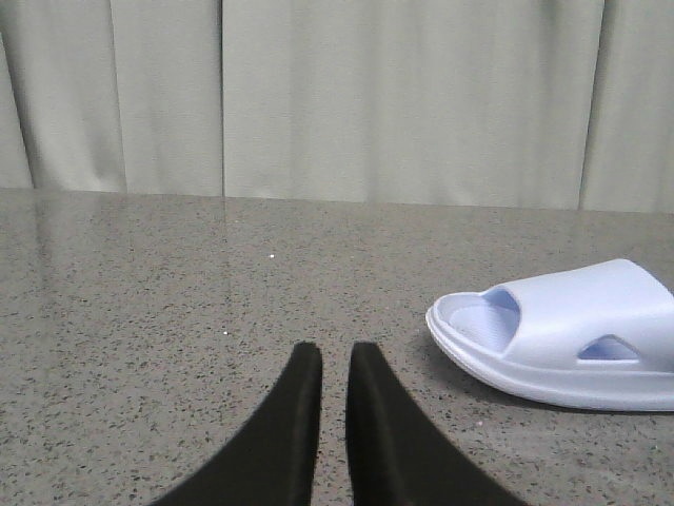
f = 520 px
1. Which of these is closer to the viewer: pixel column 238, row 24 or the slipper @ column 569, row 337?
The slipper @ column 569, row 337
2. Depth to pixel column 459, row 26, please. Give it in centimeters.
About 58.7 cm
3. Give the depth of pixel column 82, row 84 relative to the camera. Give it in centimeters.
About 60.6 cm
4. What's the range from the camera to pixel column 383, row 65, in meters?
About 0.603 m
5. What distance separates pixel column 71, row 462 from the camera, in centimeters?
About 23.0 cm
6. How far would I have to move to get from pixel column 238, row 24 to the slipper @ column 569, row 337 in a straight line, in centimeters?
About 47.9 cm
